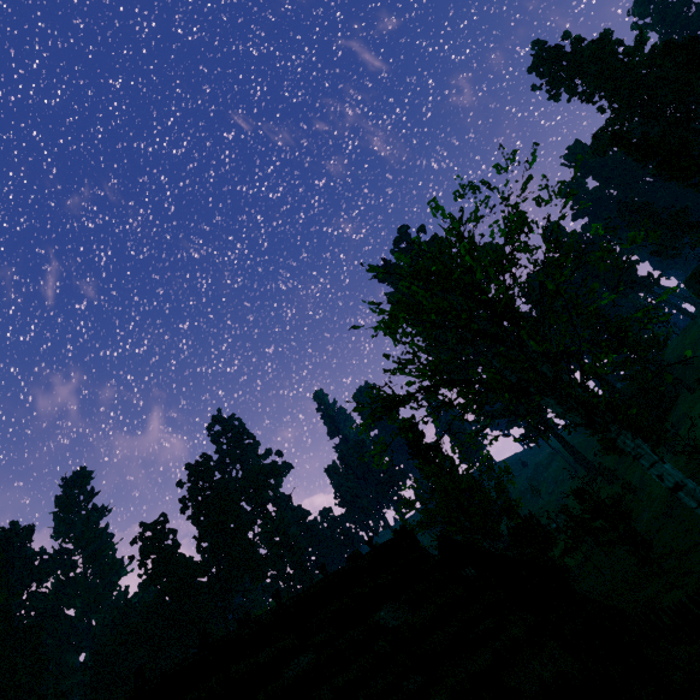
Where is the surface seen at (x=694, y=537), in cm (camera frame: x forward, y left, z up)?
(2678, -2265, -1226)

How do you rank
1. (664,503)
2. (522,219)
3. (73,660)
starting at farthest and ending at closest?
1. (73,660)
2. (664,503)
3. (522,219)

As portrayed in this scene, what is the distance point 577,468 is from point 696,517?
55619mm

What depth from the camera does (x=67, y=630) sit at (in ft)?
240

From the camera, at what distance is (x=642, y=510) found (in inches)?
1878

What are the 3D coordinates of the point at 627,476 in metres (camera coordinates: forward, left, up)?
(59.28, -40.80, -18.60)

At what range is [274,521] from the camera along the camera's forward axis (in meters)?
67.0

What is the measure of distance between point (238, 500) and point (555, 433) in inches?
2205

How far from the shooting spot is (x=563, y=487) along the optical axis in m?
80.9

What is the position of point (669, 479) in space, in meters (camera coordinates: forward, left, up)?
(11.60, -9.16, -3.69)

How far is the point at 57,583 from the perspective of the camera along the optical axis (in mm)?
75771

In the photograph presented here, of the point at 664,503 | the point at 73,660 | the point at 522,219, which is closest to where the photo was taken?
the point at 522,219

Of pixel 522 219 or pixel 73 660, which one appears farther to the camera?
pixel 73 660

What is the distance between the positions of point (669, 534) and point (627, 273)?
60.8 metres

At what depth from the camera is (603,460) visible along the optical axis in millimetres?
73508

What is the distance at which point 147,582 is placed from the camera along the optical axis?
197 feet

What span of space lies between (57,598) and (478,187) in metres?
106

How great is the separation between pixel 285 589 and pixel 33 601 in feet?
177

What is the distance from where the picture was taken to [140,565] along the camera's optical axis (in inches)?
2328

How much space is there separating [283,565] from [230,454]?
23367 mm

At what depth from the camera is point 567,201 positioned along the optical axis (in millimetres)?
13705
